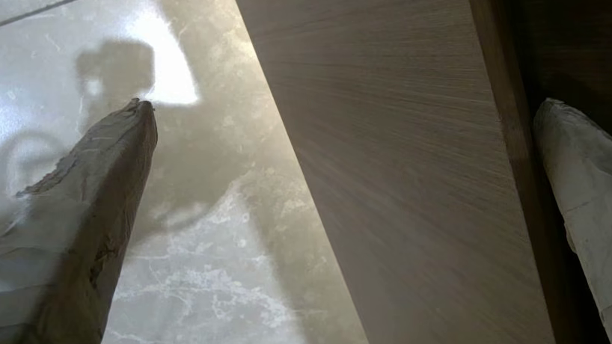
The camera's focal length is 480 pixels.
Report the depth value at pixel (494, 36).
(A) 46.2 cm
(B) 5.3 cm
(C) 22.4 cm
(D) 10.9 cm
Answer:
D
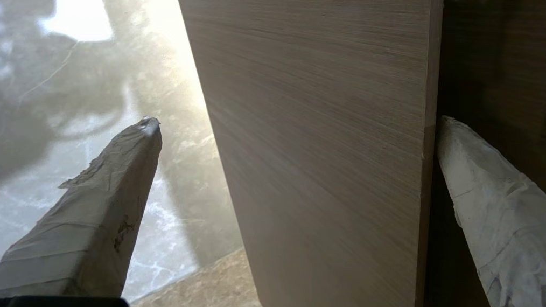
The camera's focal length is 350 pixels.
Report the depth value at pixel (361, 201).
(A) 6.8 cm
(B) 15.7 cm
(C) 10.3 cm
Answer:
B
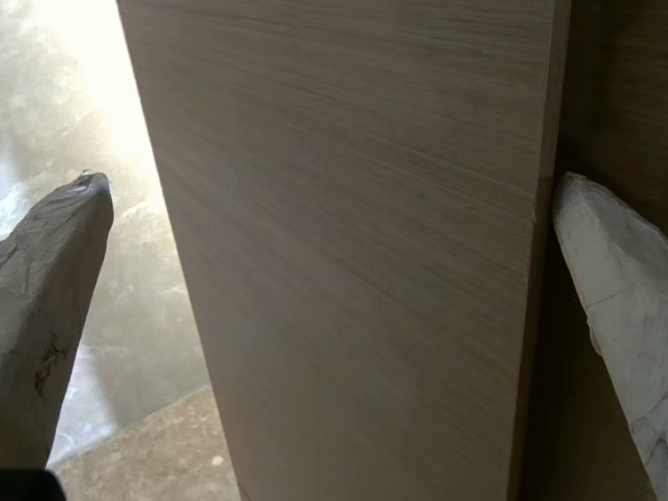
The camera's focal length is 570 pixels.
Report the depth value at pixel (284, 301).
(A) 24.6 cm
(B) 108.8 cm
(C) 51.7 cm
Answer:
A
